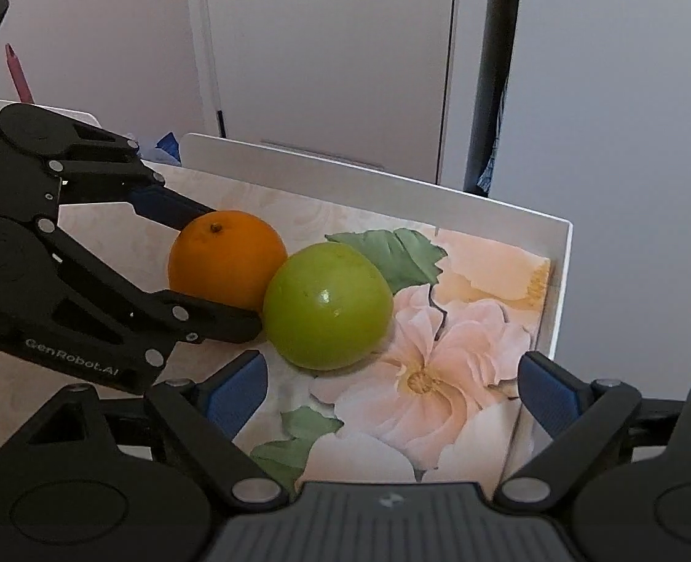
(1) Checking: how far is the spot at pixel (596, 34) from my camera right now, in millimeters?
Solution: 207 mm
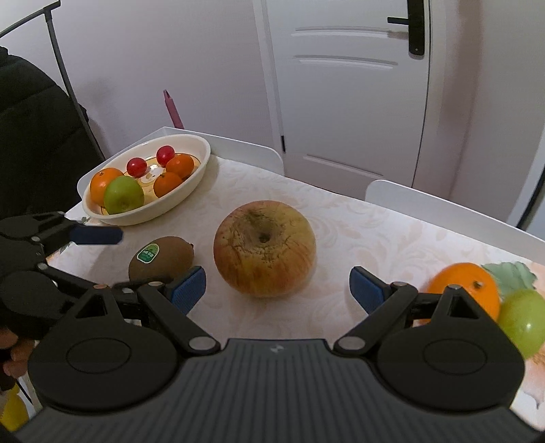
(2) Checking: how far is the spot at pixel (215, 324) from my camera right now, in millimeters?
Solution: 176 mm
